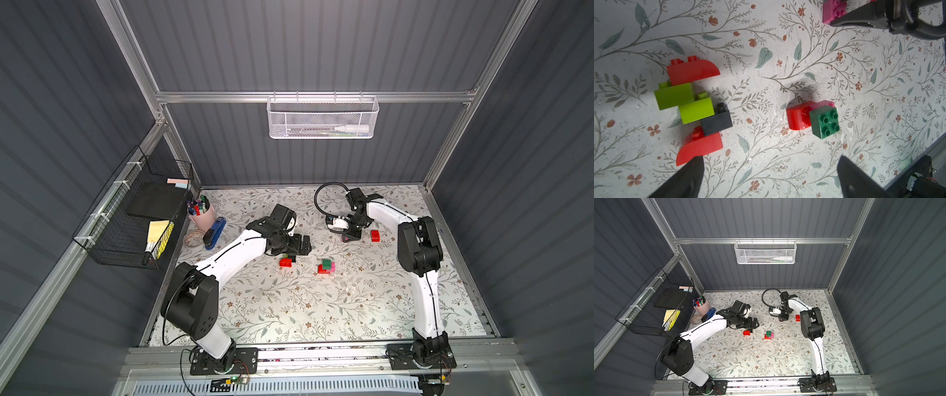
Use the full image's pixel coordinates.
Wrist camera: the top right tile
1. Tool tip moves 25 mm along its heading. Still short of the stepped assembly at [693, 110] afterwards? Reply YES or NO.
YES
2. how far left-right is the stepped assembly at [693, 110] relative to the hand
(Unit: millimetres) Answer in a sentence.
The left/right displacement of the stepped assembly at [693, 110] relative to the tool tip is 79 mm left.
